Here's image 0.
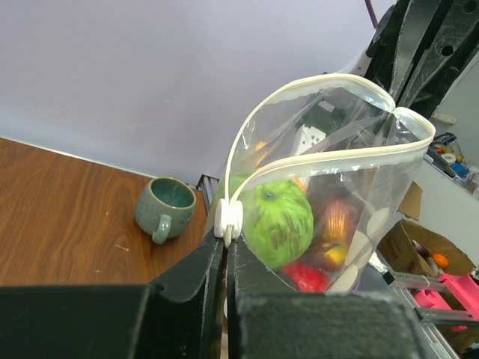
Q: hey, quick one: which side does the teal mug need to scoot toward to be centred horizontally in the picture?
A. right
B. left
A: A
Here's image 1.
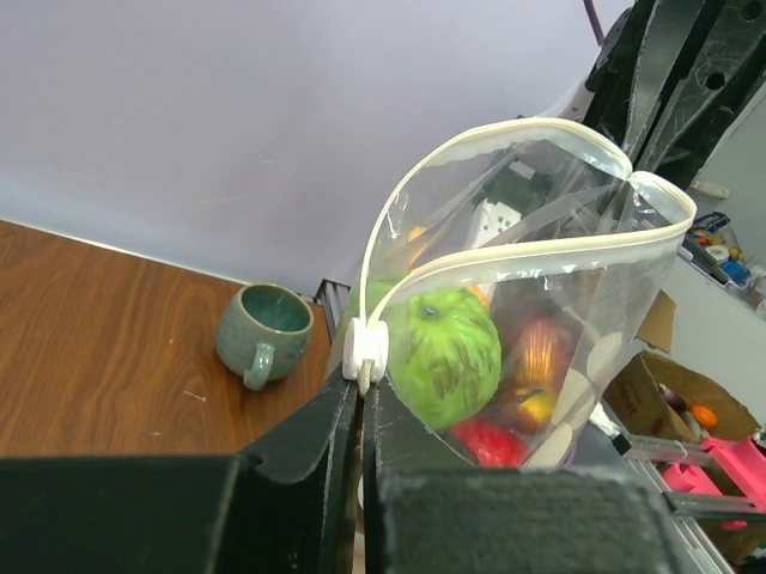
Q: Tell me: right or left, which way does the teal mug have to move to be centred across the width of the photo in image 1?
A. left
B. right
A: B
